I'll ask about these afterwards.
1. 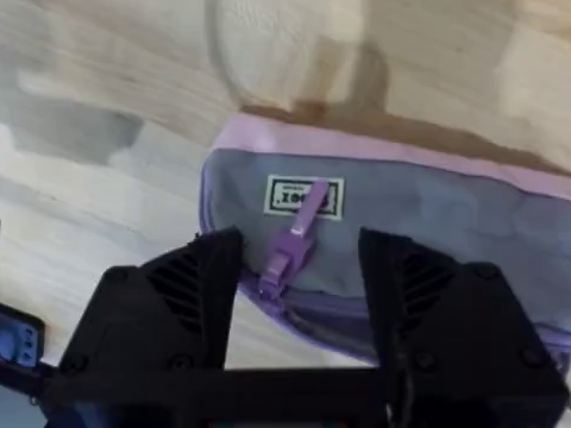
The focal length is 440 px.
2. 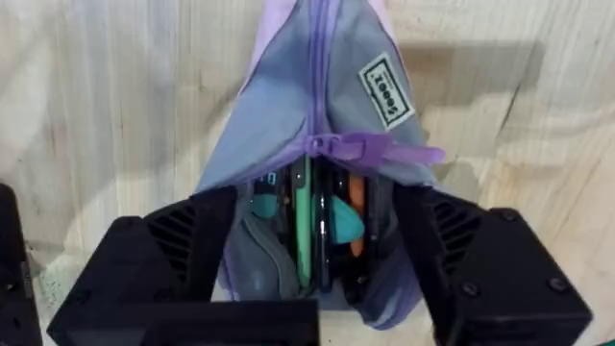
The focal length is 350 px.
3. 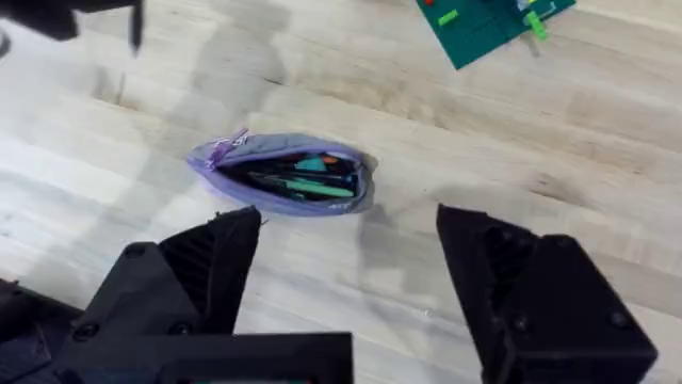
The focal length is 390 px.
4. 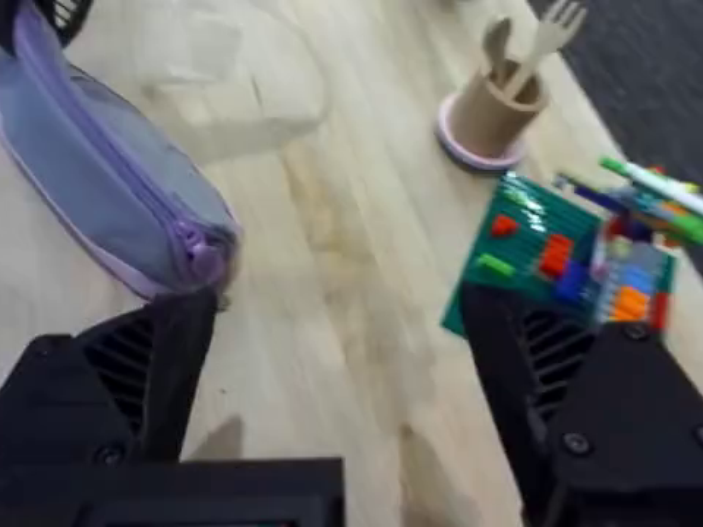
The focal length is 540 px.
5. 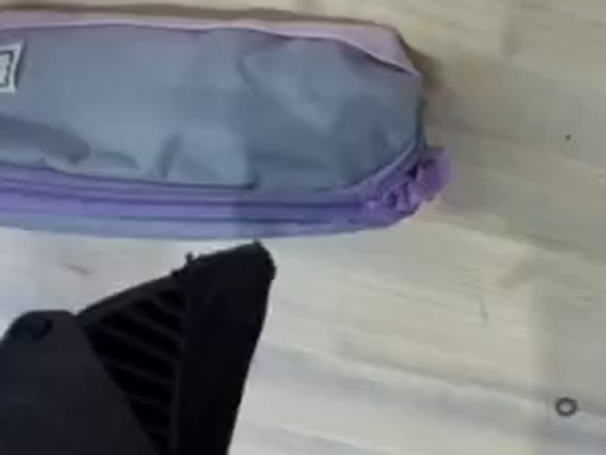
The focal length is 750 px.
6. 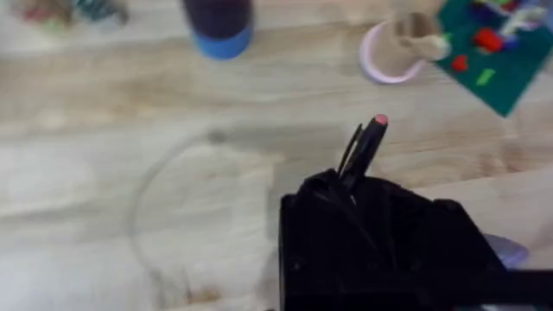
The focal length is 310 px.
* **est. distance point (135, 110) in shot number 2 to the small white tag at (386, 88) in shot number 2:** 19 centimetres
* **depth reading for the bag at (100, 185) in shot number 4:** 29 centimetres
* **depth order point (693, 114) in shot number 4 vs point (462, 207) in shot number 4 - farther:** point (693, 114) in shot number 4
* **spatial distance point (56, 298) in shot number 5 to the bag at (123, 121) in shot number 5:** 16 centimetres
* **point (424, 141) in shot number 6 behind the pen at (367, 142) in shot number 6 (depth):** 24 centimetres
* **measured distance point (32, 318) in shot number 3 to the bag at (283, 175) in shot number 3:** 41 centimetres
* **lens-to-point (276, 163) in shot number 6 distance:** 40 centimetres
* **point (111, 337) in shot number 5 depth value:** 15 centimetres
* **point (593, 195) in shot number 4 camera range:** 36 centimetres
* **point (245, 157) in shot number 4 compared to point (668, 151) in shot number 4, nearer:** point (245, 157) in shot number 4
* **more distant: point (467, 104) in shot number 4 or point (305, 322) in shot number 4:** point (467, 104) in shot number 4
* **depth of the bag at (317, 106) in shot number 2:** 17 centimetres
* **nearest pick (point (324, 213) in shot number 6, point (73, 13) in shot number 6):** point (324, 213) in shot number 6
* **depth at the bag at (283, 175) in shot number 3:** 48 centimetres
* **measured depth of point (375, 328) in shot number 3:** 49 centimetres
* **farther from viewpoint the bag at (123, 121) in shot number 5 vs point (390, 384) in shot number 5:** point (390, 384) in shot number 5
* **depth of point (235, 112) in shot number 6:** 40 centimetres
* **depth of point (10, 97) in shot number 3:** 57 centimetres
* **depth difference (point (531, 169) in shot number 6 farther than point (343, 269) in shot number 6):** 30 centimetres
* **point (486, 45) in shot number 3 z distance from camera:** 48 centimetres
